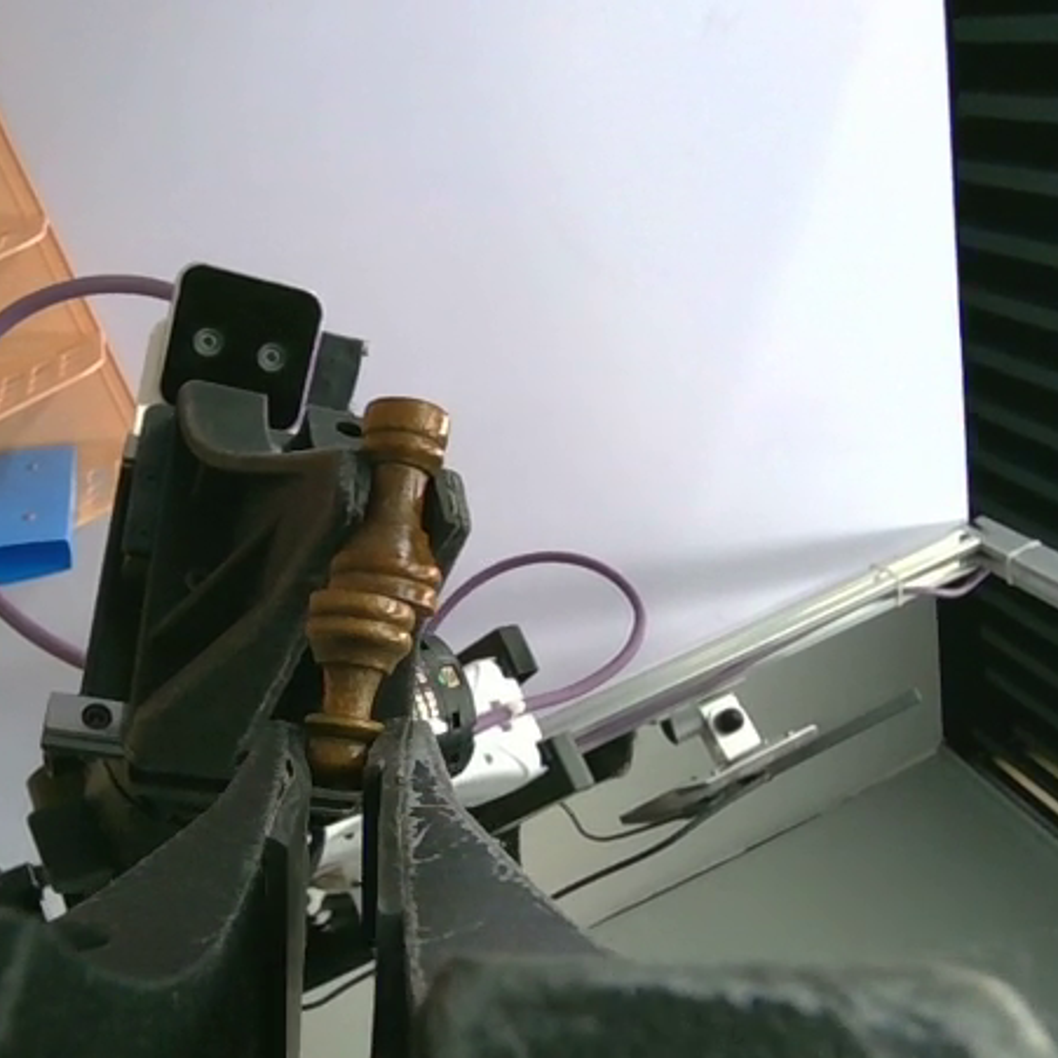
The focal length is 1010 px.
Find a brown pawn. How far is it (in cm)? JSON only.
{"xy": [371, 608], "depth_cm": 14.4}
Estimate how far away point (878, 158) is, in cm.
77.0
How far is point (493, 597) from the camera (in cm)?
85.5
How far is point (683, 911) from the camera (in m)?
3.354
